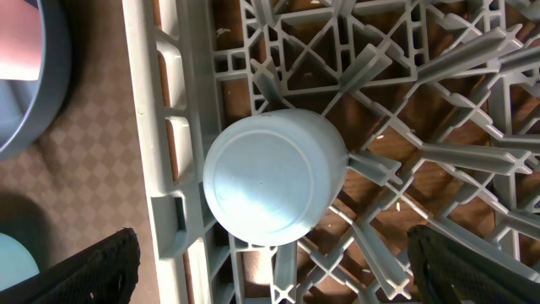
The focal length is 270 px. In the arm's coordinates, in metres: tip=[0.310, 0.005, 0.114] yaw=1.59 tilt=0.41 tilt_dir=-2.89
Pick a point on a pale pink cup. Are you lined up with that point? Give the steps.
Pale pink cup: at (21, 46)
Where the gripper would land: (272, 232)
Offset right in the image ≈ -0.176 m
Offset up in the image ≈ 0.100 m
Image right, in the arm's axes = (cos(yaw), sin(yaw)) = (cos(1.59), sin(1.59)) = (-0.019, 1.000)
Image up, in the arm's axes = (-sin(yaw), cos(yaw)) = (-1.000, -0.019)
Move = offset right × image right + offset up × image up = -0.176 × (-0.019, 1.000) + 0.100 × (-1.000, -0.019) = (-0.097, -0.178) m
New position = tip + move = (0.310, 0.005) + (-0.097, -0.178) = (0.213, -0.173) m
Length of the move = √((-0.097)² + (-0.178)²) = 0.203 m
Lined up (within 0.02 m)? 0.203 ≥ 0.02, so no
